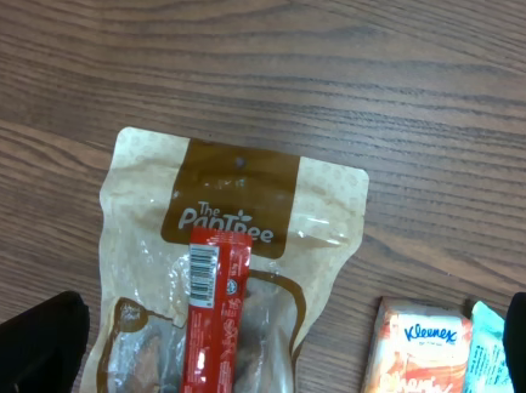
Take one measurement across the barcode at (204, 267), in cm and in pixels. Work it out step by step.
Real span ≈ 3.3 cm
Edge pixels: (204, 245), (204, 307)
Apparent span = 307 - 245 = 62 px
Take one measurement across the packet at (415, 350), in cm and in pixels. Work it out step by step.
Real span ≈ 5.4 cm
Edge pixels: (372, 343), (467, 360)
Apparent span = sqrt((467 - 372)^2 + (360 - 343)^2) = 97 px
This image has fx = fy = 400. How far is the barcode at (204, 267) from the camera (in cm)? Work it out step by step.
Distance = focal length * real span / apparent span = 400 * 3.3 / 62 = 21.3 cm
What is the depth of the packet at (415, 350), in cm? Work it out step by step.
Distance = focal length * real span / apparent span = 400 * 5.4 / 97 = 22.3 cm
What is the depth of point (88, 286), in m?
0.243
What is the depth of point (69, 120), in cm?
24.1
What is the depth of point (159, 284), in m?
0.220
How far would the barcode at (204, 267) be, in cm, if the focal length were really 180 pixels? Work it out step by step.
Distance = focal length * real span / apparent span = 180 * 3.3 / 62 = 9.6 cm
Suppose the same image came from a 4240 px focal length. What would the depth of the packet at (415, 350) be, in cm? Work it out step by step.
Distance = focal length * real span / apparent span = 4240 * 5.4 / 97 = 236.0 cm
